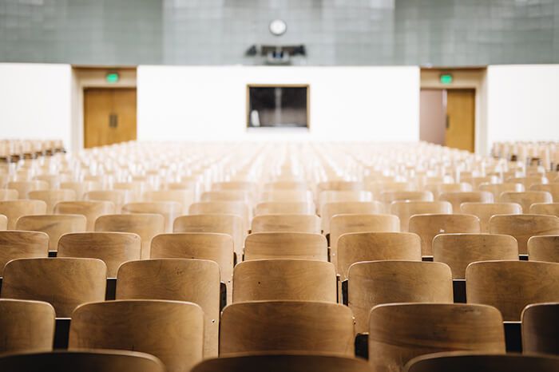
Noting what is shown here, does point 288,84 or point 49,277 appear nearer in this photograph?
point 49,277

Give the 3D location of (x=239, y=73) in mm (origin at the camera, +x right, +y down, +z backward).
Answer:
(-1186, -3324, -19234)

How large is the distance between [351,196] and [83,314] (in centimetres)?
357

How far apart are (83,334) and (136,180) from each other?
5.28 meters

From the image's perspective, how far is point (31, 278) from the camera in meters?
2.79

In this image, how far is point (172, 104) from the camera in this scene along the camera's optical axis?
64.1 ft

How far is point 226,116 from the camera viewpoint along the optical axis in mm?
19562

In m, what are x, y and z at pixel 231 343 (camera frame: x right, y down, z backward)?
(-0.15, 0.51, -2.13)

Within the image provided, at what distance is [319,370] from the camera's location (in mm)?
1552

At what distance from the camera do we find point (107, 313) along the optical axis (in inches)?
82.1

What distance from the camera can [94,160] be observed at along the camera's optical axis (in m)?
10.1

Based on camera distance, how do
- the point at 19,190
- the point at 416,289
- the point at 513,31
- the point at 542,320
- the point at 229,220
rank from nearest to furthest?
the point at 542,320 < the point at 416,289 < the point at 229,220 < the point at 19,190 < the point at 513,31

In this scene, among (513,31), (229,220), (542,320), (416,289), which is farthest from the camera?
(513,31)

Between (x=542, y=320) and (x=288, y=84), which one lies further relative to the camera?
(x=288, y=84)

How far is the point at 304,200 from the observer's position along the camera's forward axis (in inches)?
217

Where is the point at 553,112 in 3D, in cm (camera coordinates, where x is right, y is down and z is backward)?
(811, -216, -1933)

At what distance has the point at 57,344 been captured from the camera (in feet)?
8.45

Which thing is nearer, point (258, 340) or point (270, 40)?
point (258, 340)

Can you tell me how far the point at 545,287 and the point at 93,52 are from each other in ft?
59.8

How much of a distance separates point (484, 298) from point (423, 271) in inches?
11.3

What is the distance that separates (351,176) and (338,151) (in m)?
5.84

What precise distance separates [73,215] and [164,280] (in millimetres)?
1724

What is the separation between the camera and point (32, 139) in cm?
1811
